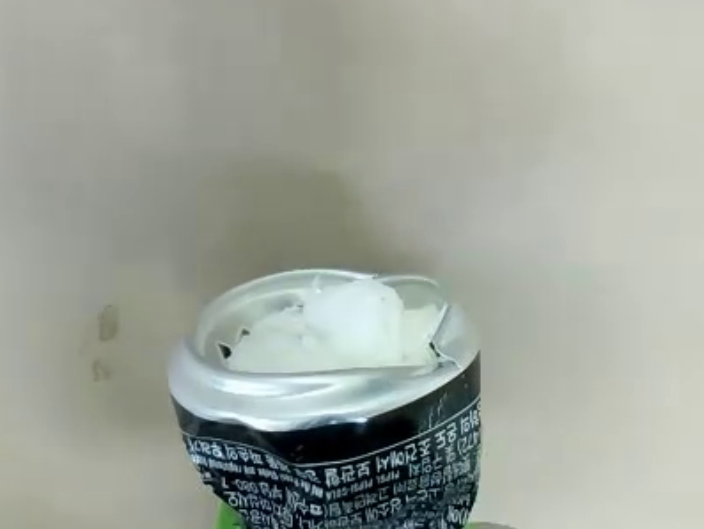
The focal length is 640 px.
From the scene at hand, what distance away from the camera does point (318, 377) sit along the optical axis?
0.349 ft

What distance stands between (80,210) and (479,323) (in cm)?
11.1

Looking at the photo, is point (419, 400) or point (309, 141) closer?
point (419, 400)

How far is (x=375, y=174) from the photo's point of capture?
15.9 centimetres

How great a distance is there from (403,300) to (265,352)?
0.029m

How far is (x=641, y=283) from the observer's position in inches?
7.06

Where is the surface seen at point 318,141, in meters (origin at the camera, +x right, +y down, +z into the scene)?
(-0.008, -0.030, 0.154)

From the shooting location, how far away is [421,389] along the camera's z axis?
0.106 metres

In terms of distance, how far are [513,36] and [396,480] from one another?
10.9 centimetres

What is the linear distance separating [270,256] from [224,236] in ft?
0.042

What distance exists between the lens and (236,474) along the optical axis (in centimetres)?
10.7

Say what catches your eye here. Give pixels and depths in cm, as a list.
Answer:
- crushed can [328, 501]: 10.6 cm
- table [11, 162]: 14.5 cm

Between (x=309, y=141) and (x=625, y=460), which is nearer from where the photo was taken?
(x=309, y=141)

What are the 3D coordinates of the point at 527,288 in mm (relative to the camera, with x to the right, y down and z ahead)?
(49, 6, 175)

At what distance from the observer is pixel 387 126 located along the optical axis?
15.5cm

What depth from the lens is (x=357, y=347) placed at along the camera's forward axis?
0.113m

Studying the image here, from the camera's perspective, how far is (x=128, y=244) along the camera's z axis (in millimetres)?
157
